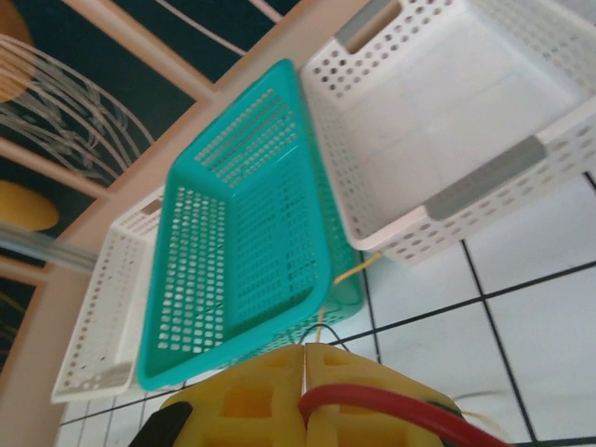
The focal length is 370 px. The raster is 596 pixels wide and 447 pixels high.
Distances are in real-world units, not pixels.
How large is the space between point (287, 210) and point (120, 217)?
15.84 inches

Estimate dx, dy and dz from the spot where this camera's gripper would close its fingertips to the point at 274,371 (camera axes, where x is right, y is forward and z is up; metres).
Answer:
(-0.007, -0.017, 0.005)

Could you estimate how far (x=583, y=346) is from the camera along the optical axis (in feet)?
0.769

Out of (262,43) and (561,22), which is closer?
(561,22)

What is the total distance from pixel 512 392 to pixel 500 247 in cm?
10.8

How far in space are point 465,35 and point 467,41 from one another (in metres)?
0.010

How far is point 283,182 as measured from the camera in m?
0.530

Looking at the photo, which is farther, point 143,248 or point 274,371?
point 143,248

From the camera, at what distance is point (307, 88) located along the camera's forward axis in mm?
448

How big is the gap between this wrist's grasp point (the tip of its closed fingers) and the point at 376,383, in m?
0.028

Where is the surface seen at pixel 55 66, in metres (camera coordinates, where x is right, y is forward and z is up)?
(-0.360, 0.540, 0.239)

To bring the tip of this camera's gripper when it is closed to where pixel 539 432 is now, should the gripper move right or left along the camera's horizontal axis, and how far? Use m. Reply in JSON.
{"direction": "right", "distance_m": 0.152}

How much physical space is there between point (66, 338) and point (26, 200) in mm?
323

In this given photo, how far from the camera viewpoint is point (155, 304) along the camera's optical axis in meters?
0.431

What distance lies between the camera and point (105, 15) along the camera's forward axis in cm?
48.7

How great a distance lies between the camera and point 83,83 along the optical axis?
1.851 feet

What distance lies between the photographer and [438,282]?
318 millimetres

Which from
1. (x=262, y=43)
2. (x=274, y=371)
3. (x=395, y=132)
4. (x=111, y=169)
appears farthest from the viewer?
(x=111, y=169)

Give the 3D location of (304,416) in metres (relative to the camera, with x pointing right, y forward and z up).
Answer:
(0.001, 0.064, -0.033)

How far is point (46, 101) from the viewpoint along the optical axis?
58.7cm

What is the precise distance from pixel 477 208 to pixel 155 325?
1.157ft

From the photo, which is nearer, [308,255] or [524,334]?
[524,334]

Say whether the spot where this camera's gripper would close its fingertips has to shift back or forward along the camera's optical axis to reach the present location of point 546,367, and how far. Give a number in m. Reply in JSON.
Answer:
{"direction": "forward", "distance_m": 0.150}

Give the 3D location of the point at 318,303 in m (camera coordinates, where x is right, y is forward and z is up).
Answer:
(0.014, 0.260, -0.054)

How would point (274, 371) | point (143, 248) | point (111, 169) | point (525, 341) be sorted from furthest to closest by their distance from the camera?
point (143, 248) → point (111, 169) → point (525, 341) → point (274, 371)

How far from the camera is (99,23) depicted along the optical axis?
0.495m

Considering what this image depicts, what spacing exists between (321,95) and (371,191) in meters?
0.158
